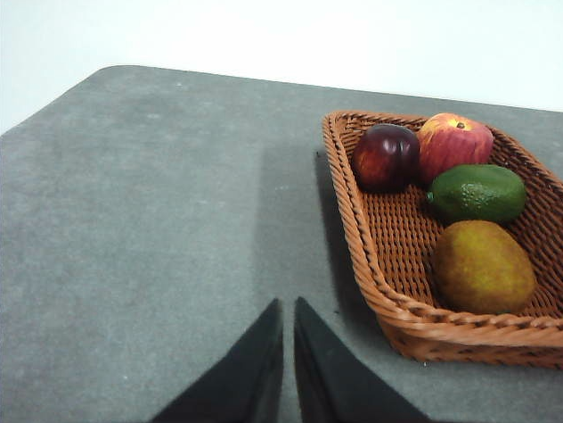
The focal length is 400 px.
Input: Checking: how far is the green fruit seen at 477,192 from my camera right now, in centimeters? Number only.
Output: 33.1
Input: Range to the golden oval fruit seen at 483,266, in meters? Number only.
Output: 0.250
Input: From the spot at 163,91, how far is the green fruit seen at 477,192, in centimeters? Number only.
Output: 46.7
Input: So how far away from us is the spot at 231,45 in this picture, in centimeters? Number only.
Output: 67.2
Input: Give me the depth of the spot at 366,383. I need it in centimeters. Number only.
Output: 7.7
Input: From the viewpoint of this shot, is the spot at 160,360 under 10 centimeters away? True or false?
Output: False
